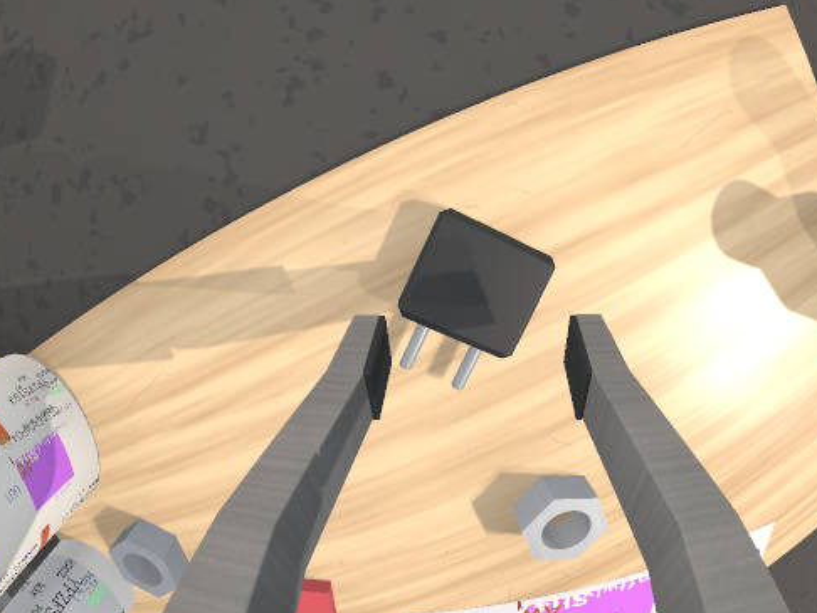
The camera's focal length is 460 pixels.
The distance separating the nut seen at (x=155, y=550) from the fingertips is 6.7 inches.
Relative to the fingertips, the closer of the can and the charger is the charger.
Aligning the claw with the nut seen at (x=565, y=531) in the tool frame takes 1.5 inches to the right and 4.0 inches down.
The along-axis distance from the fingertips to the spot at pixel (x=747, y=61) works out to 3.3 inches.
To line up with the spot at pixel (x=311, y=51), the gripper must shift left.
Lining up the fingers on the spot at pixel (x=567, y=0) means moving them 1.3 inches to the right and 3.5 inches up.
As shown by the wrist cam, the gripper reaches the spot at pixel (x=747, y=61) in aim by moving up.
